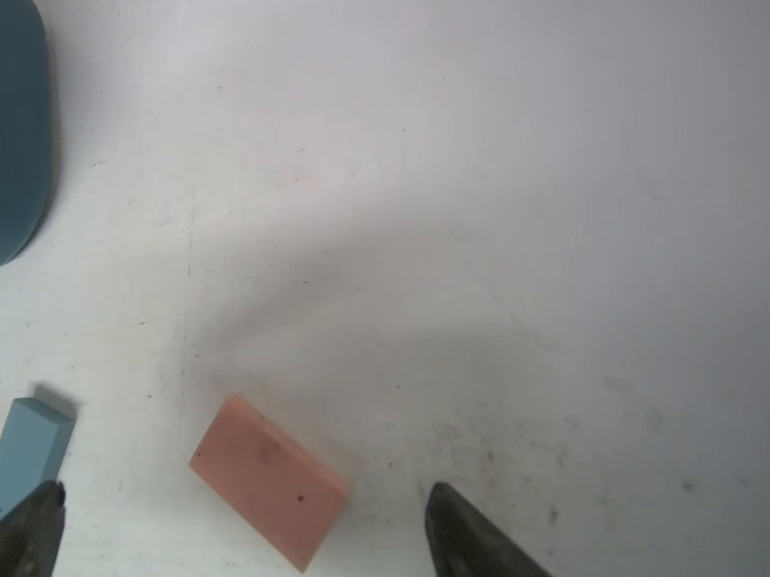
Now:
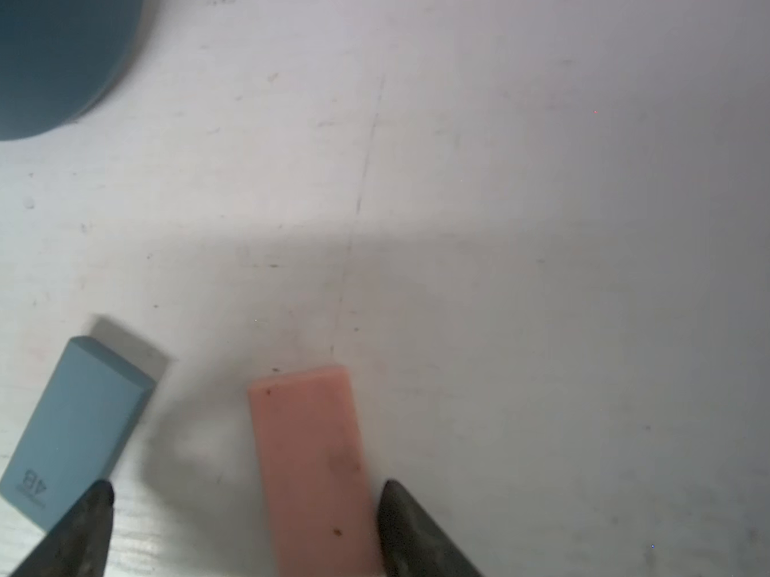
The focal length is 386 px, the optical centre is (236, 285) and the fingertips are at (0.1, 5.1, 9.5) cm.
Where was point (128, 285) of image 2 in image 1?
[54, 357]
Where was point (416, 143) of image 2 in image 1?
[218, 226]
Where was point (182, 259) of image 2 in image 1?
[86, 331]
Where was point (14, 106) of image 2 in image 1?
out of view
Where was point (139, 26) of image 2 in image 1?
[50, 187]
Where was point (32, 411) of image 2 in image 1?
out of view
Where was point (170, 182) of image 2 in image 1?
[76, 283]
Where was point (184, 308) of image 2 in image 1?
[89, 365]
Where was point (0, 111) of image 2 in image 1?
out of view
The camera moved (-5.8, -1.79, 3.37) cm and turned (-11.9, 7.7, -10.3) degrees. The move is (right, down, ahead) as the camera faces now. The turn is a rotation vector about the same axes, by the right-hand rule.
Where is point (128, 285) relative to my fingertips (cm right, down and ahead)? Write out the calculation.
Same point in image 1: (54, 357)
Lens distortion: small
Without the rotation = (54, 357) rotated by (11.9, -7.7, 10.3) degrees = (-16, 238)
Disparity in x = -16 − 128 = -144 px
Pixels from centre = -16 − 236 = -252 px
Depth = (focal length × move right − pixels from centre × move ahead) / disparity = (386 × (-5.8) − (-252) × 3.37) / (-144) = (-2238.8 − (-849.24)) / (-144) = -1389.56 / (-144) = 9.6 cm
Right of the camera = (x − centre x) × depth / focal length = (128 − 236) × 9.6 / 386 = -2.7 cm
Down from the camera = (y − centre y) × depth / focal length = (285 − 285) × 9.6 / 386 = 0.0 cm
Offset = (right, down, depth) − fingertips = (-2.7, 0.0, 9.6) − (0.1, 5.1, 9.5) = (-2.8, -5.1, 0.1) cm
Is that point where the fingertips would close? no
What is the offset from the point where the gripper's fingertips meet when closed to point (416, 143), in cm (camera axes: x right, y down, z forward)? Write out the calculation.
Same point in image 1: (218, 226)
Lens distortion: small
Without the rotation = (218, 226) rotated by (11.9, -7.7, 10.3) degrees = (182, 131)
Disparity in x = 182 − 416 = -234 px
Pixels from centre = 182 − 236 = -54 px
Depth = (focal length × move right − pixels from centre × move ahead) / disparity = (386 × (-5.8) − (-54) × 3.37) / (-234) = (-2238.8 − (-181.98)) / (-234) = -2056.82 / (-234) = 8.8 cm
Right of the camera ≈ 4.1 cm
Down from the camera ≈ -3.0 cm
Offset = (right, down, depth) − fingertips = (4.1, -3.0, 8.8) − (0.1, 5.1, 9.5) = (4.0, -8.1, -0.7) cm
Is that point where the fingertips would close? no
